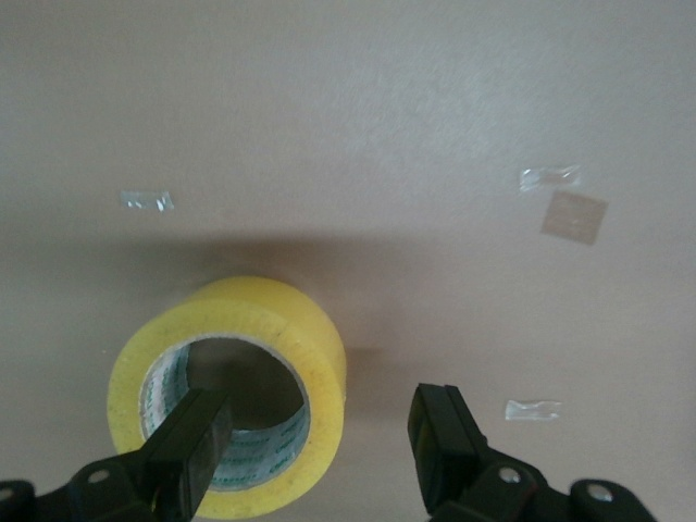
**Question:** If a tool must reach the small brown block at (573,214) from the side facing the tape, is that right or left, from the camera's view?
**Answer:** left

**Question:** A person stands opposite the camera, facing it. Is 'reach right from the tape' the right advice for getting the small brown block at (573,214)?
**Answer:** no

